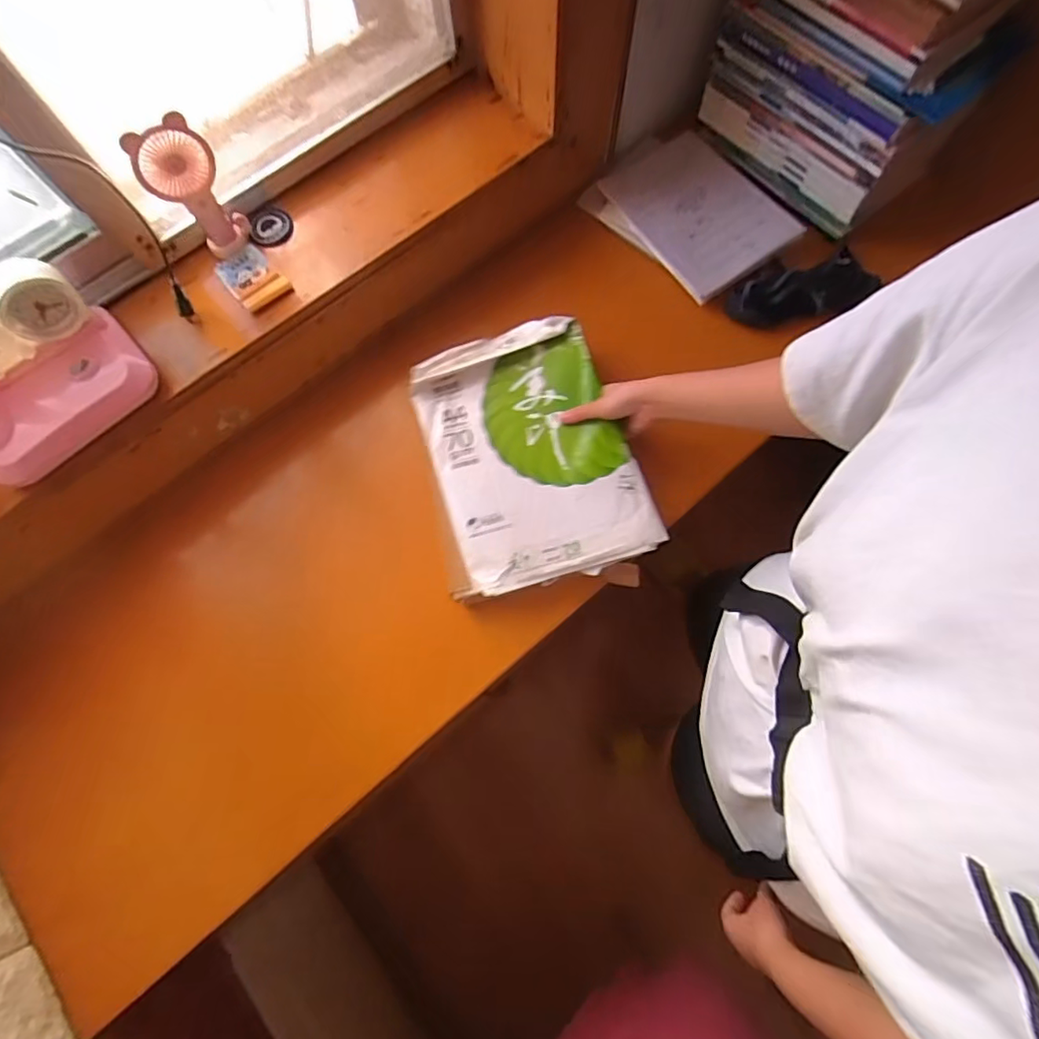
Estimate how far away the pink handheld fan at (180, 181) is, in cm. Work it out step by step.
Edges: (164, 115), (233, 254)
Real span ≈ 18.2 cm
Span in the image = √((233 − 164)² + (254 − 115)²) = 155 px
Focal length ≈ 550 px
Depth = focal length × real span ÷ span in the image = 550 × 18.2 ÷ 155 = 64.6 cm
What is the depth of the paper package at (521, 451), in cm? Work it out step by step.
Edges: (529, 320), (587, 575)
Real span ≈ 33.8 cm
Span in the image = √((587 − 529)² + (575 − 320)²) = 262 px
Depth = focal length × real span ÷ span in the image = 550 × 33.8 ÷ 262 = 71.0 cm
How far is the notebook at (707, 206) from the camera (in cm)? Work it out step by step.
Edges: (627, 160), (755, 268)
Real span ≈ 25.4 cm
Span in the image = √((755 − 627)² + (268 − 160)²) = 167 px
Depth = focal length × real span ÷ span in the image = 550 × 25.4 ÷ 167 = 83.7 cm
